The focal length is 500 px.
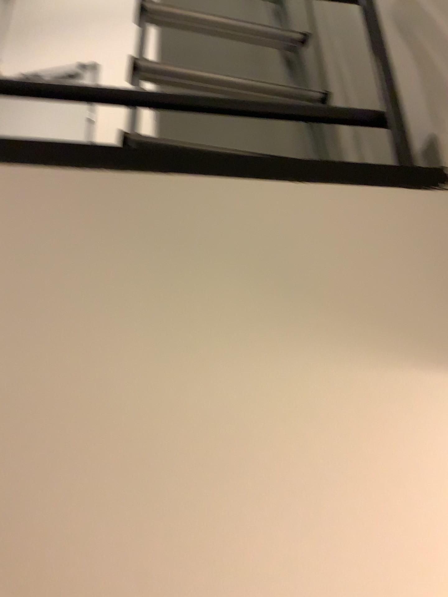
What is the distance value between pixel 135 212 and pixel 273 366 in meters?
0.31

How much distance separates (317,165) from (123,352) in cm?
47

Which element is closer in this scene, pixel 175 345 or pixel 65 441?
pixel 65 441

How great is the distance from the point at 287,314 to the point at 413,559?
0.34 metres

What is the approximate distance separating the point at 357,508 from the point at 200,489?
0.20 metres

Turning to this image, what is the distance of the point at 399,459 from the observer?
2.13ft

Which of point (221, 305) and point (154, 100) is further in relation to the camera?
point (154, 100)

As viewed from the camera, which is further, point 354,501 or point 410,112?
point 410,112

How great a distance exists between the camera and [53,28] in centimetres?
373

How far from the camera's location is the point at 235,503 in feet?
1.96

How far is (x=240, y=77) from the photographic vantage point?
1.51 meters

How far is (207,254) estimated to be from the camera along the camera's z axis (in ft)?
2.41

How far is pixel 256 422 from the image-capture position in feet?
2.11

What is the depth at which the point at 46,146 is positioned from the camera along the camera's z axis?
76 centimetres

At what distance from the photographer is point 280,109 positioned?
95 cm

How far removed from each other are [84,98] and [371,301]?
2.02 ft

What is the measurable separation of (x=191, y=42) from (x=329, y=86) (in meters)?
0.56

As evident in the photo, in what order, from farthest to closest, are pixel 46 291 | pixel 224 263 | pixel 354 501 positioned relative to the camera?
pixel 224 263
pixel 46 291
pixel 354 501

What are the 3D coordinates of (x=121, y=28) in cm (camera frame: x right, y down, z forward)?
(-73, -189, 356)

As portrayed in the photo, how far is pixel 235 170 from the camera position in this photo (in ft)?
2.70

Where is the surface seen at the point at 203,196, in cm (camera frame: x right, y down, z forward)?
(-3, -15, 78)

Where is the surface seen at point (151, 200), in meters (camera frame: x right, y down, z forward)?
(-0.11, -0.14, 0.76)

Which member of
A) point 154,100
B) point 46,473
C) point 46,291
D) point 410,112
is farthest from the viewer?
point 410,112
